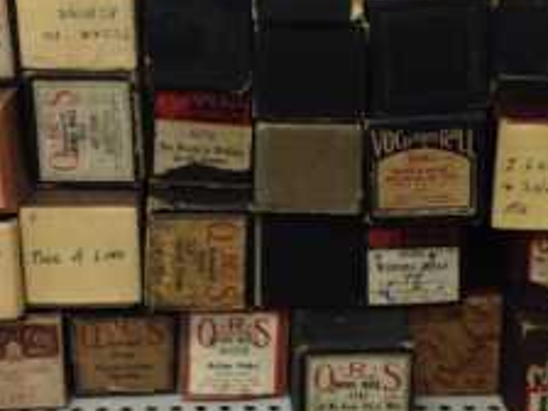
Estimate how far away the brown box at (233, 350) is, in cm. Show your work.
Edges: (181, 355), (286, 355)
True size ~ 6.2 cm
Apparent size = 286 - 181 = 105 px
Focal length ~ 1100 px
Depth = focal length * true size / apparent size = 1100 * 6.2 / 105 = 65.0 cm
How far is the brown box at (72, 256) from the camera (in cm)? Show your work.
Edges: (21, 246), (142, 246)
True size ~ 6.8 cm
Apparent size = 142 - 21 = 121 px
Depth = focal length * true size / apparent size = 1100 * 6.8 / 121 = 61.8 cm
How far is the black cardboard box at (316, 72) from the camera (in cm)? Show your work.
Edges: (253, 72), (365, 72)
True size ~ 5.8 cm
Apparent size = 365 - 253 = 112 px
Depth = focal length * true size / apparent size = 1100 * 5.8 / 112 = 57.0 cm
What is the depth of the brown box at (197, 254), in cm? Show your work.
Edges: (197, 209), (197, 311)
True size ~ 5.7 cm
Apparent size = 311 - 209 = 102 px
Depth = focal length * true size / apparent size = 1100 * 5.7 / 102 = 61.5 cm
